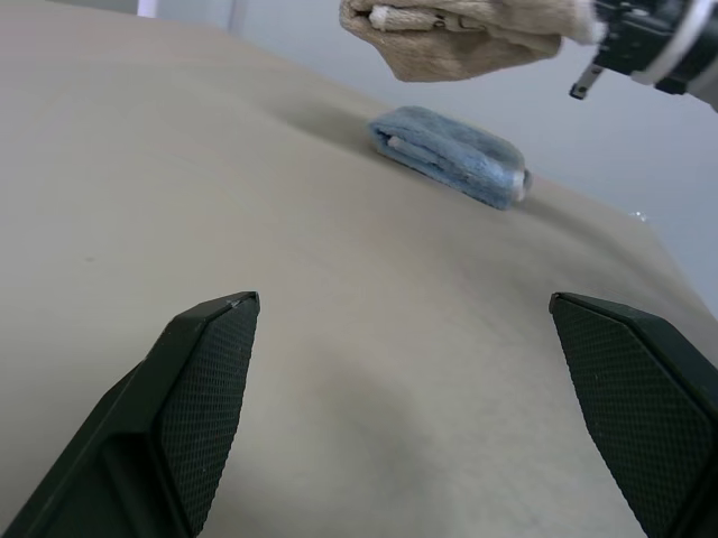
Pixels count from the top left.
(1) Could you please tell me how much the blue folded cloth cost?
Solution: The photo can't tell us its price.
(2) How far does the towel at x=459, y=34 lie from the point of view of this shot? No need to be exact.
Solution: 286 millimeters
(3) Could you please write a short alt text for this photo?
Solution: A gripper's view of a folded blue towel on a pale table, with a brown towel held above it by another robotic gripper.
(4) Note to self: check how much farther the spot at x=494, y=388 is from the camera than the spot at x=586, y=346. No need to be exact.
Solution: 102 millimeters
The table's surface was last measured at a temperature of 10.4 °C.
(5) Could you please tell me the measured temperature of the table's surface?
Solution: 10.4 °C
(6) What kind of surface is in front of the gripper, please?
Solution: It is a smooth, pale beige surface that looks like a tabletop.
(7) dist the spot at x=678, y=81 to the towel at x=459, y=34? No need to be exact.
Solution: 153 millimeters
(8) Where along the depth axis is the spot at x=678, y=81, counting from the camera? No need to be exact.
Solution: 298 millimeters
